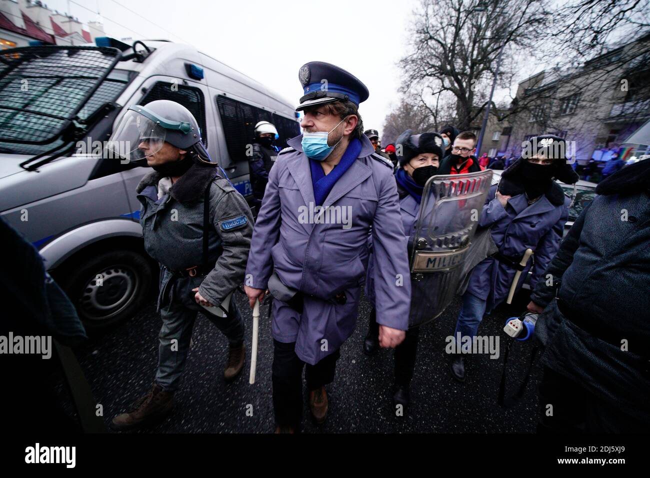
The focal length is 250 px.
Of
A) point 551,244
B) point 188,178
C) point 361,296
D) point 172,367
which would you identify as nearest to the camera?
point 188,178

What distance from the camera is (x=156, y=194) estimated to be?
1655 mm

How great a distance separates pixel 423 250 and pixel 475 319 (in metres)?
1.30

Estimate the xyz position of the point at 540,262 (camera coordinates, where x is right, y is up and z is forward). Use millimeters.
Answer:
(1857, -200, 2156)

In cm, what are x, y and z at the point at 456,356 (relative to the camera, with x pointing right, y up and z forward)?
(129, -115, 246)

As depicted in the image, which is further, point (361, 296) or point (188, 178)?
point (361, 296)

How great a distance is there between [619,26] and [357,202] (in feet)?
28.4

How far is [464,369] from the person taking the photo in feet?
7.93

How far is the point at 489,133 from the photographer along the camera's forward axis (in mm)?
35406

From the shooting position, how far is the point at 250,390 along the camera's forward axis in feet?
6.82

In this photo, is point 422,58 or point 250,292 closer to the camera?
point 250,292

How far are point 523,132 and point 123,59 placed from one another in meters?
26.5

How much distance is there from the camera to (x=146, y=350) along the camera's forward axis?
2.36 meters

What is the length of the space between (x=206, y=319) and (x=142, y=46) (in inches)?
120

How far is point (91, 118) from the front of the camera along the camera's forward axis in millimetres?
2227

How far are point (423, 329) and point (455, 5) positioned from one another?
2734cm

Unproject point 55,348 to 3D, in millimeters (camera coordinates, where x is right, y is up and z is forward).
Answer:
(-873, -354, 811)

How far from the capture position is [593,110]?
815cm

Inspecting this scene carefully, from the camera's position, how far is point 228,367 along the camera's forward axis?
2.22m

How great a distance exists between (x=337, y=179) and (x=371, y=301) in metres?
1.03

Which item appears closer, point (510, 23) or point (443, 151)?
point (443, 151)

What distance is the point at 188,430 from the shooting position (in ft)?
5.81

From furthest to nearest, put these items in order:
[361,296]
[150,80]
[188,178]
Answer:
[361,296] → [150,80] → [188,178]
